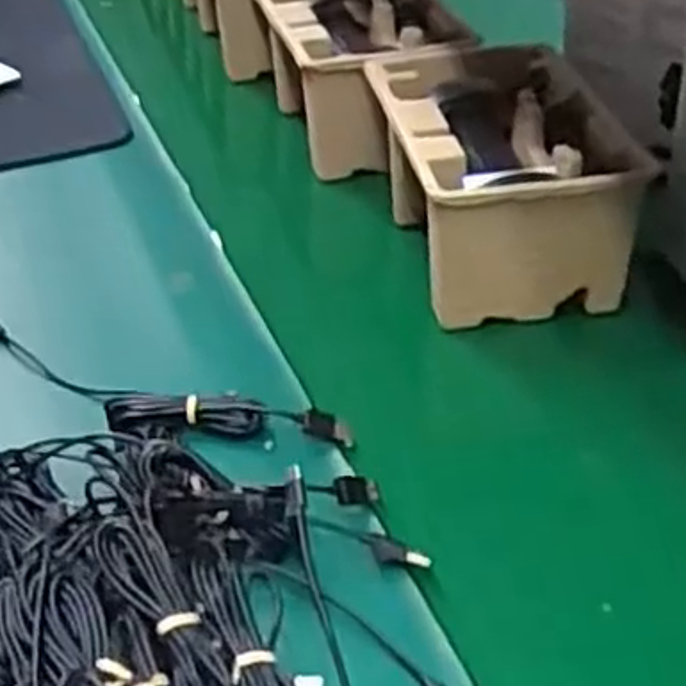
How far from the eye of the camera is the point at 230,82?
1130 millimetres

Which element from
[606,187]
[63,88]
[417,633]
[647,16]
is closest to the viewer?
[417,633]

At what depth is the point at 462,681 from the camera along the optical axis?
53.7cm

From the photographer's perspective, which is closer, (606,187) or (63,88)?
(606,187)

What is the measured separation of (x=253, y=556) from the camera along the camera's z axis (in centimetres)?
58.5

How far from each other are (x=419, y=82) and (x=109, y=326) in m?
0.283

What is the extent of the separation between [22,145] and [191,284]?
0.957 feet

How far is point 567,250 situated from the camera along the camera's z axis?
0.742 meters

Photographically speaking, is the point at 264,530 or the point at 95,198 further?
the point at 95,198

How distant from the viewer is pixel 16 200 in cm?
96.1

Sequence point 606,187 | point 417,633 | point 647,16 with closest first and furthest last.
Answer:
point 417,633 → point 606,187 → point 647,16

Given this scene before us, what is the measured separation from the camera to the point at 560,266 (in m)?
0.749

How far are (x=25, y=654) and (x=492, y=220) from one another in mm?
386

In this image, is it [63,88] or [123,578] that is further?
[63,88]

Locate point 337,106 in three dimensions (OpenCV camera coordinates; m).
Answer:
(-0.004, -0.185, 0.909)

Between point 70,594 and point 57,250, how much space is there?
0.461m

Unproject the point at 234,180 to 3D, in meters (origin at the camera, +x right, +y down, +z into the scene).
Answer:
(-0.108, -0.162, 1.166)

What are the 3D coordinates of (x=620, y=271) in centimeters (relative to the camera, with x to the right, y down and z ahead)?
(17.9, -4.6, 76.5)

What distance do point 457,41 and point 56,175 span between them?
352 millimetres

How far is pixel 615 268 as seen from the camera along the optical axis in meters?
0.761

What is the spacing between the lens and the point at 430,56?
2.880 ft

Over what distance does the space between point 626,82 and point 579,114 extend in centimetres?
15.2

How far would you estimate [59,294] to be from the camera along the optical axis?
853 millimetres
